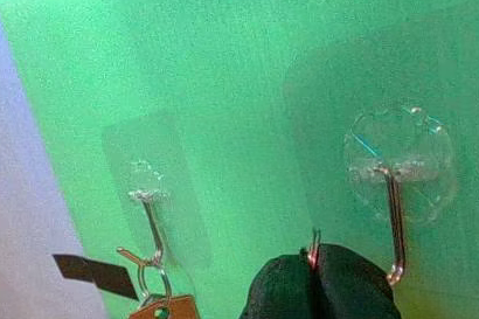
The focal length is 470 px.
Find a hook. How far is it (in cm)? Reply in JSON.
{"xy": [395, 275], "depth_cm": 10.2}
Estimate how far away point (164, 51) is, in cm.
13.3
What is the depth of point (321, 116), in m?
0.101
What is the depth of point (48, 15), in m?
0.178
